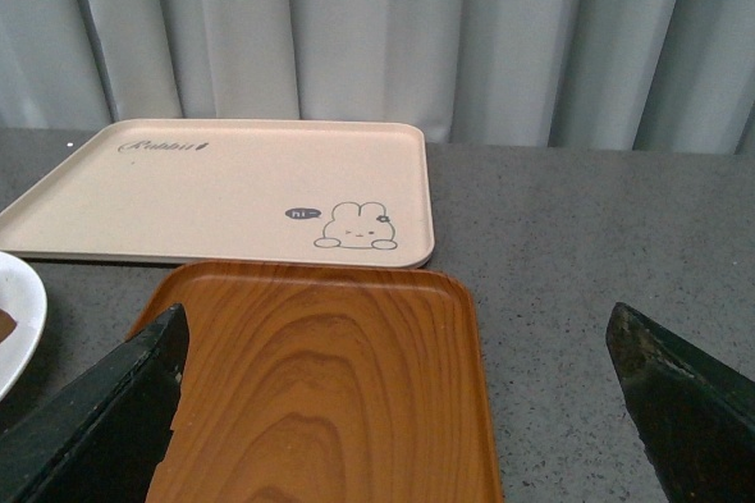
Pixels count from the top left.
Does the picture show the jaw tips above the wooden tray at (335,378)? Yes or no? Yes.
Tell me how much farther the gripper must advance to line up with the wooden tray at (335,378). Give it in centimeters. Around 14.0 centimeters forward.
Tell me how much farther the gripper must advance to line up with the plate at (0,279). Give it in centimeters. Around 20.1 centimeters forward.
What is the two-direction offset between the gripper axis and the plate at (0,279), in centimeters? You'd move 25.0 centimeters left and 15.4 centimeters down.
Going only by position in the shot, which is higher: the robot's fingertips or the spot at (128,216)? The spot at (128,216) is higher in the shot.
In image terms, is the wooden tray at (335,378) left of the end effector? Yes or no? yes
